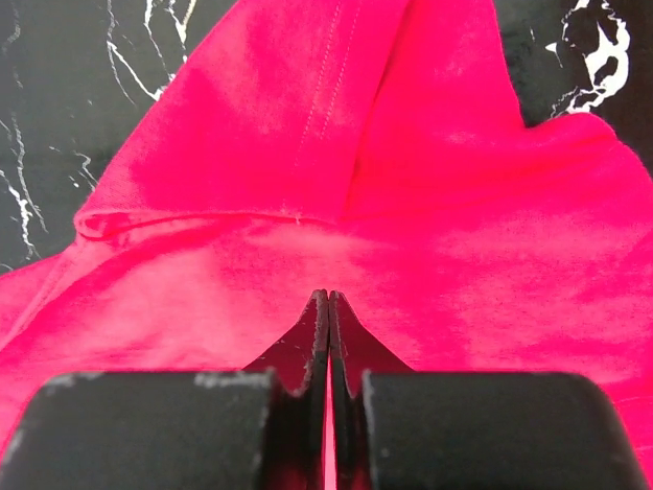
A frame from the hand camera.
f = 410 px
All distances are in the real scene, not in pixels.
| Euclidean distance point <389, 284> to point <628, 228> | 98mm. |
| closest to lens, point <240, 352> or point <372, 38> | Point <372, 38>. |
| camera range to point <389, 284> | 181mm. |
